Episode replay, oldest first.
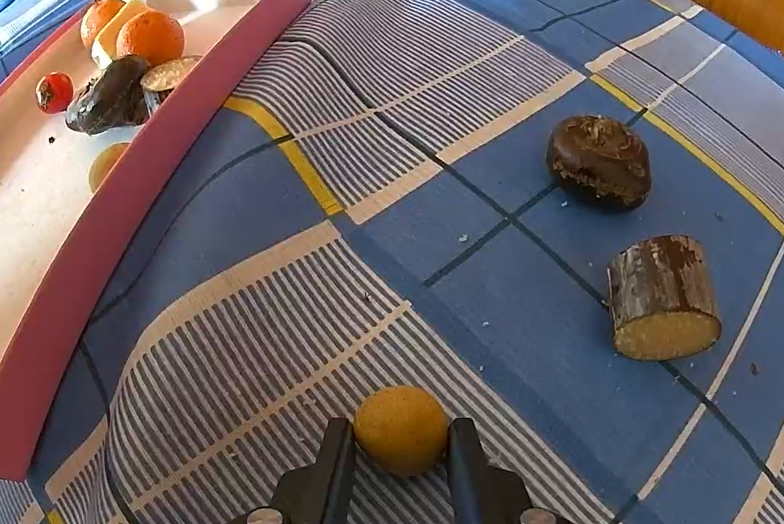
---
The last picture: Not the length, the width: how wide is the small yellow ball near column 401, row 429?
2.3 centimetres

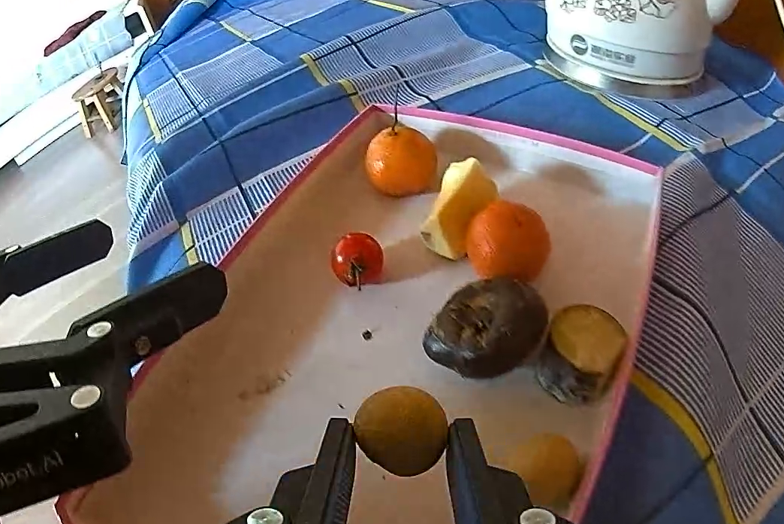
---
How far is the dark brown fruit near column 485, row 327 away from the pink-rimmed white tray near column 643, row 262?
Just about 8.8 centimetres.

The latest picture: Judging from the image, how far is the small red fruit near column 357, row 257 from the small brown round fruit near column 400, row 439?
Estimated: 12.0 centimetres.

